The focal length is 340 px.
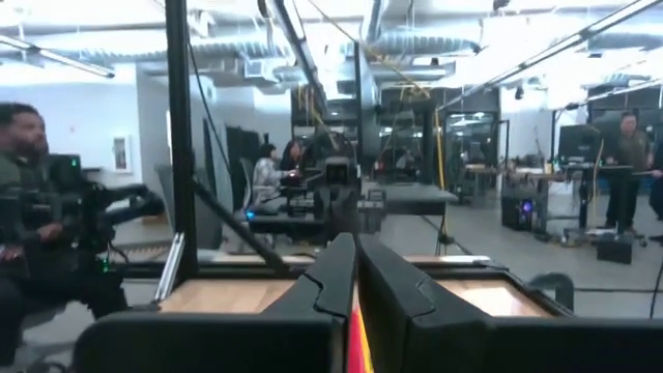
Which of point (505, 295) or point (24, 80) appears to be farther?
point (24, 80)

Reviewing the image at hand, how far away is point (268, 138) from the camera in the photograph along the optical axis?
15.321ft

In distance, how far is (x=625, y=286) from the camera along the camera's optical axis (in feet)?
8.919

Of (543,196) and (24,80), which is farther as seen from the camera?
(24,80)

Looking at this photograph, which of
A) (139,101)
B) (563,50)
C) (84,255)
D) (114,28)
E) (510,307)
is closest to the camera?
(510,307)

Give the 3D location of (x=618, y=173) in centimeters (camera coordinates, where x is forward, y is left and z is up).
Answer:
(351.5, -306.6, 17.1)

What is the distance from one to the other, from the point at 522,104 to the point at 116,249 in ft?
16.554

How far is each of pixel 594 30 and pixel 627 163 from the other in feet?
4.719

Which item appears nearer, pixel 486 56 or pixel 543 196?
pixel 543 196

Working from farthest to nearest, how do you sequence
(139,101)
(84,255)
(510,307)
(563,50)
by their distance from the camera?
(139,101) → (563,50) → (84,255) → (510,307)

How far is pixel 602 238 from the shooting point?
3.448 m

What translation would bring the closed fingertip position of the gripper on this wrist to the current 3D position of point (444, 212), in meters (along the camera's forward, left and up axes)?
(1.026, -0.380, -0.060)

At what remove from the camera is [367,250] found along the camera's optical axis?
93mm

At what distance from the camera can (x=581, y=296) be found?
8.366 ft

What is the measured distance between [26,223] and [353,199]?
614mm

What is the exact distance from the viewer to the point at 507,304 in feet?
2.054

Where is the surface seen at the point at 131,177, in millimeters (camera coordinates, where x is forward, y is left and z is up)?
(4625, 2754, 166)

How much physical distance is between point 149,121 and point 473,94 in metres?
4.588

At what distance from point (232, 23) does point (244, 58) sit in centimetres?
49.4

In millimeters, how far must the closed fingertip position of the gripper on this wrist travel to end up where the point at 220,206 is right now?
687

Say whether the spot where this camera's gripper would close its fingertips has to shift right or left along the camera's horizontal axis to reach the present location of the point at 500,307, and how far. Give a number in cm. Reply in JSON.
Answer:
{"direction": "right", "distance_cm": 30.4}

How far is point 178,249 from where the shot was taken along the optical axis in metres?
0.737

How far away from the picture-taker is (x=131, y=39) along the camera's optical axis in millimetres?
4233

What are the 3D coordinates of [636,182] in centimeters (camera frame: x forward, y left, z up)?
(347.1, -321.1, 7.1)

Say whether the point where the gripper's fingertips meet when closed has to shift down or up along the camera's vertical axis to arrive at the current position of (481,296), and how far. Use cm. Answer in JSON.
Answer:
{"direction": "down", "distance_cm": 19.3}

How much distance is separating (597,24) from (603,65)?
2.758 ft

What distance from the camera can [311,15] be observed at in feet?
13.452
